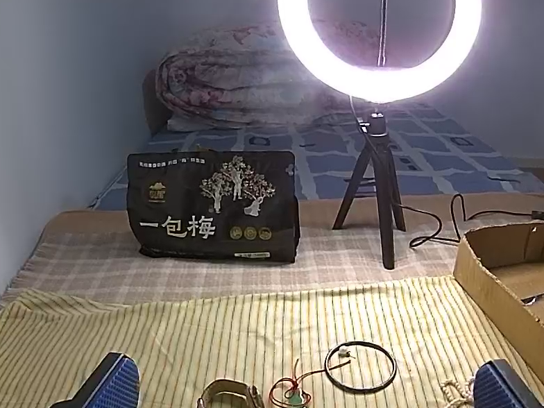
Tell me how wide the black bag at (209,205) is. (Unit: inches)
5.7 inches.
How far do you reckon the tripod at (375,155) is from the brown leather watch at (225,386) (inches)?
13.8 inches.
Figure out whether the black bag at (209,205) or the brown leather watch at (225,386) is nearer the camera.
The brown leather watch.
